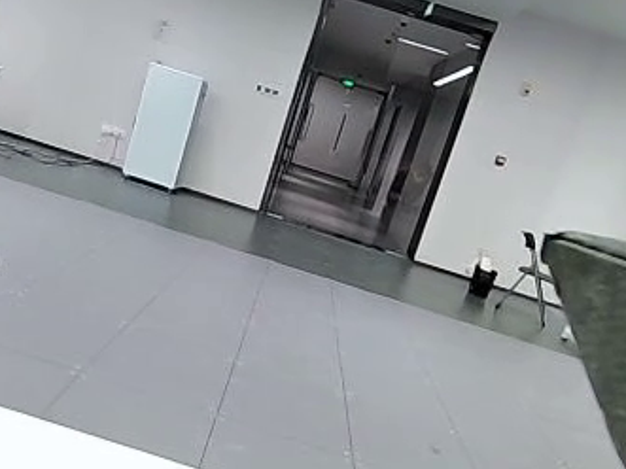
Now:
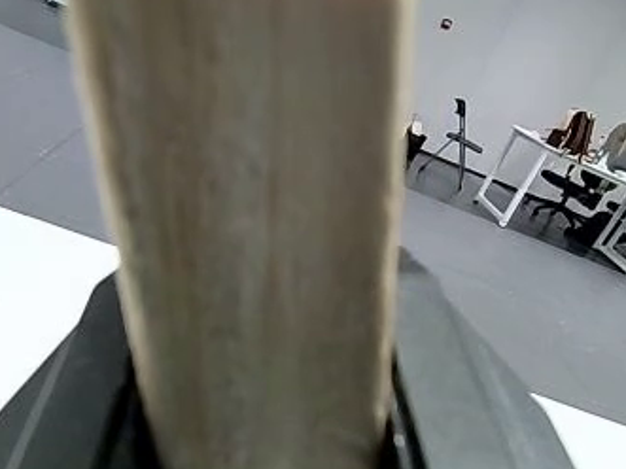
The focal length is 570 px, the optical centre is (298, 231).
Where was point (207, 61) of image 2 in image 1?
moved
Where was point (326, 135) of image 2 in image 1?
moved
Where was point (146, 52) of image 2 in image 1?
moved
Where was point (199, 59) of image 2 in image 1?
moved
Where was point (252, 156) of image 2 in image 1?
moved
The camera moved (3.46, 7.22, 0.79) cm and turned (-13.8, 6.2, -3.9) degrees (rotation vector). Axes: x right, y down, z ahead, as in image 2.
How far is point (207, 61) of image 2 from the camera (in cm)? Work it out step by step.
In image 1: it moved, so can't triangulate
Depth by eye: about 4.8 cm
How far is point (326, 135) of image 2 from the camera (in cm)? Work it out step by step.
In image 1: it moved, so can't triangulate
Depth by eye: about 5.1 cm
